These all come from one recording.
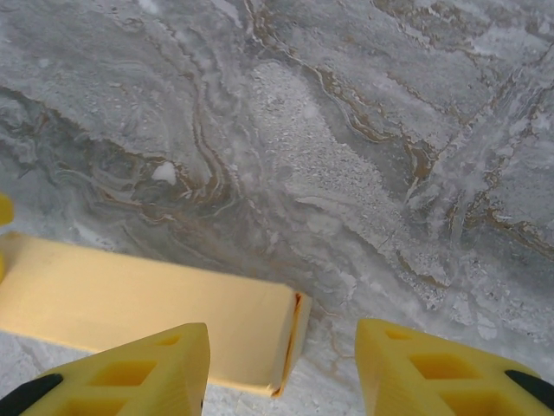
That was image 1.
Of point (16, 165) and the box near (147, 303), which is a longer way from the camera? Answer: Point (16, 165).
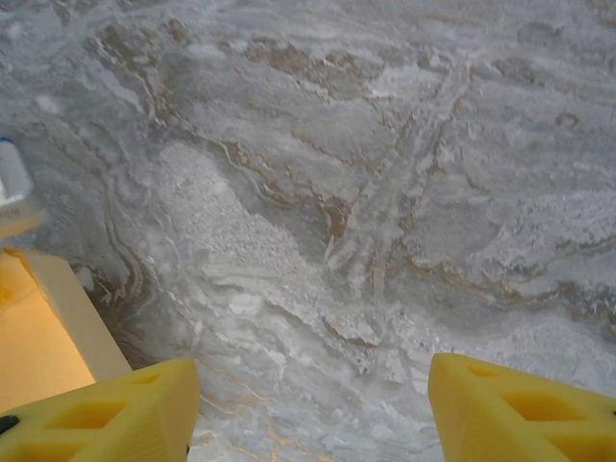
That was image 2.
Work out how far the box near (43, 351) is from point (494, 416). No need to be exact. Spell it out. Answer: Two hundred ninety-nine millimetres.
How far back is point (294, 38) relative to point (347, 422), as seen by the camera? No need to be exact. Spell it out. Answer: Ninety-two millimetres.
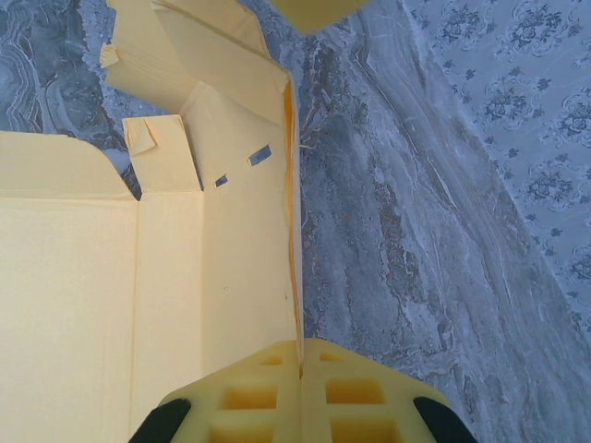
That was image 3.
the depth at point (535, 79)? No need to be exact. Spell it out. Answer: Four hundred twelve millimetres.
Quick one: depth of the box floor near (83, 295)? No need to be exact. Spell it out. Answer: One hundred eighty-one millimetres.
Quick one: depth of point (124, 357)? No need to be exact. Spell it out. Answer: One hundred eighty-two millimetres.
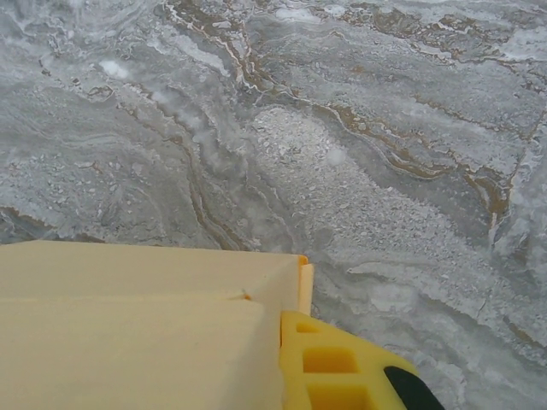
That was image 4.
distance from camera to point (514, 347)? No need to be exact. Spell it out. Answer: One hundred sixty-four millimetres.
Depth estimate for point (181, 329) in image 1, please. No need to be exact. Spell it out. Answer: Eighty-five millimetres.
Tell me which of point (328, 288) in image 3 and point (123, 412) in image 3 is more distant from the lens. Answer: Point (328, 288) in image 3.
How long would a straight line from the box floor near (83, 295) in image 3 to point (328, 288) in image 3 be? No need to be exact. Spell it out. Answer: One hundred seventy-nine millimetres.
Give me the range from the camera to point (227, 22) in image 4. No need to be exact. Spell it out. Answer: Two hundred seventy-nine millimetres.
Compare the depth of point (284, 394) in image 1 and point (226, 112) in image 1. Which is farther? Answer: Point (226, 112) in image 1.
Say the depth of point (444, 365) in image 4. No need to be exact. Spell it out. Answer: One hundred sixty-five millimetres.
